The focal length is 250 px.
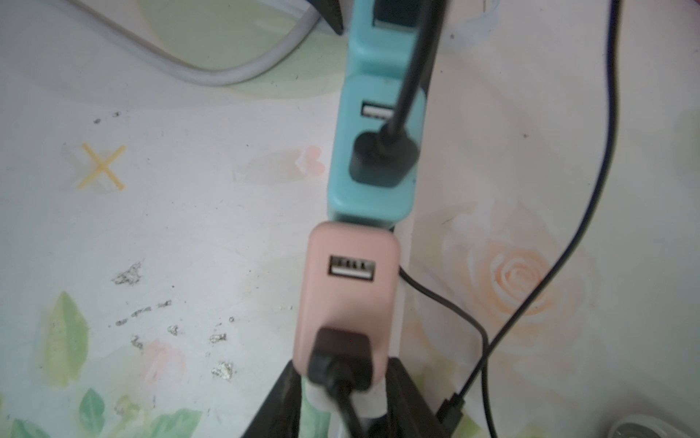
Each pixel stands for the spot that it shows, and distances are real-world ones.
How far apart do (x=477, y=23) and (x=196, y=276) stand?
0.218 metres

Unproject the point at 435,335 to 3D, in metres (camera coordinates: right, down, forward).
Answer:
(0.051, 0.055, 0.136)

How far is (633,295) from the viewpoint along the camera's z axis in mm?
142

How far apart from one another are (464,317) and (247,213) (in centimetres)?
13.3

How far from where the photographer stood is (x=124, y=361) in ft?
0.425

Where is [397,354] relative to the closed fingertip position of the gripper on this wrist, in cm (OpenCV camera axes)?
(2.9, 1.3, 3.8)

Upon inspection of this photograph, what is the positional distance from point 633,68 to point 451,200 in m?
0.142

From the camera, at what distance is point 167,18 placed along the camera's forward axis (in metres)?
0.146

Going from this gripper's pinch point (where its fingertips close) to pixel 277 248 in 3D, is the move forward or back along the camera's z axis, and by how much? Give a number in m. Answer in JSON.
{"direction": "forward", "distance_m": 0.042}

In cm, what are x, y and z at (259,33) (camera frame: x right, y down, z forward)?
(-5.0, -10.9, 14.6)

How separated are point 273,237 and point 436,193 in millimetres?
97

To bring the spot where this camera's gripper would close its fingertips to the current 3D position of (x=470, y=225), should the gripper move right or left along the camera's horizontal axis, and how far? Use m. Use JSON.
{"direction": "right", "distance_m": 0.073}

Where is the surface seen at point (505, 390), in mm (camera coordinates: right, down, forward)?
(90, 83, 135)

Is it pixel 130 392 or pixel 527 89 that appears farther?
pixel 527 89

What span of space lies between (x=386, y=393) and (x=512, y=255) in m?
0.106

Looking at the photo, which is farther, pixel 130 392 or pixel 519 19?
pixel 519 19

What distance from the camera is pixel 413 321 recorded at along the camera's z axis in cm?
13.6

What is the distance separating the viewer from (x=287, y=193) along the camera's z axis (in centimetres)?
13.9

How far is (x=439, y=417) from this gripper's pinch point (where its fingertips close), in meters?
0.075

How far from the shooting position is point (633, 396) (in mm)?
138

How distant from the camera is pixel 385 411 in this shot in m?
0.091

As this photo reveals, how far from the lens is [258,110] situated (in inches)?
5.62

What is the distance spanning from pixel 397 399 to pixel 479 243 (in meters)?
0.101

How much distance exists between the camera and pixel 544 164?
0.481 ft
